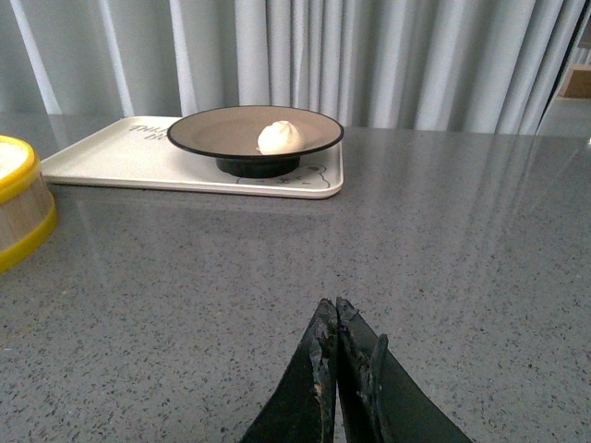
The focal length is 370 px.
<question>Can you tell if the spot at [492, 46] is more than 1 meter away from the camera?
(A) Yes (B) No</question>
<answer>B</answer>
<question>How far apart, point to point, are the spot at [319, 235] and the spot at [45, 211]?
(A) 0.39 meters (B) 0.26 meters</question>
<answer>B</answer>
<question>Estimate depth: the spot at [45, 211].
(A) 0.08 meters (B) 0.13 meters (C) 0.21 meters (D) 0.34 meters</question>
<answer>D</answer>
